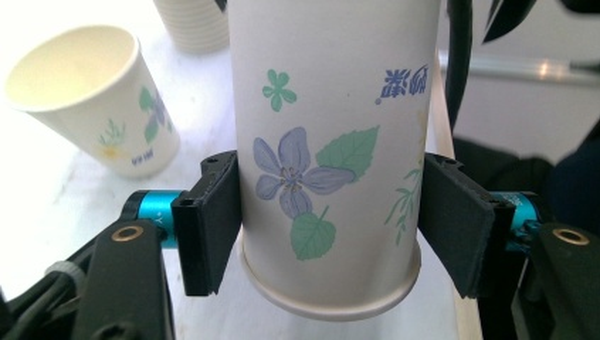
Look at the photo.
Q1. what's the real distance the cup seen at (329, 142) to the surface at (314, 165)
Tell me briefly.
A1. About 0.7 cm apart.

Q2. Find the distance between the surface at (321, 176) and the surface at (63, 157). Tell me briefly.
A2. roughly 24.8 cm

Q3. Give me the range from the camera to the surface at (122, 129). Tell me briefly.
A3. Roughly 17.6 cm from the viewpoint.

